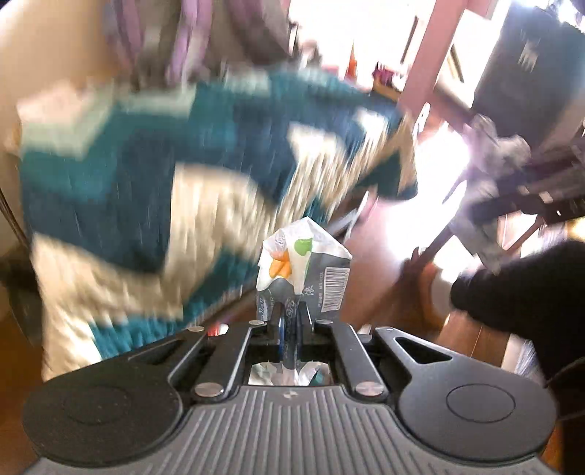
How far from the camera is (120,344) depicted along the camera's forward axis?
0.649ft

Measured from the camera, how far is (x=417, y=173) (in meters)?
0.558

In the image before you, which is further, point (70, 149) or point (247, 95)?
point (247, 95)

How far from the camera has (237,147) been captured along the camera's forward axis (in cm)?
26.7

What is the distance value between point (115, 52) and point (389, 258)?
2.576 ft

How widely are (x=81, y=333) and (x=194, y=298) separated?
12.8cm

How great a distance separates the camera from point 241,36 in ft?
1.231

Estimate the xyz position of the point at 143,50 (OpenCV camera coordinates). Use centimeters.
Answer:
(-21.3, -27.8, 27.9)

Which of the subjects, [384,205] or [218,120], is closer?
[218,120]

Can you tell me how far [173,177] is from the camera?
0.224 m

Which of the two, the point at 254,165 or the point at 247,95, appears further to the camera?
the point at 247,95

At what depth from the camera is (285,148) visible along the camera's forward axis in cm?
27.9

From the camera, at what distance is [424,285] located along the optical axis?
2.133 feet

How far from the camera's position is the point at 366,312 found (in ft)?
1.966

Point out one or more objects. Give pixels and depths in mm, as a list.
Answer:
- dark sleeve (523, 289): 323 mm
- flattened snack wrapper (304, 267): 140 mm

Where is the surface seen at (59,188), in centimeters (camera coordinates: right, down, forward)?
(-22.6, -5.5, 19.3)

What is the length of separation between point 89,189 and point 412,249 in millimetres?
780

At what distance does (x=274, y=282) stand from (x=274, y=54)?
460 millimetres
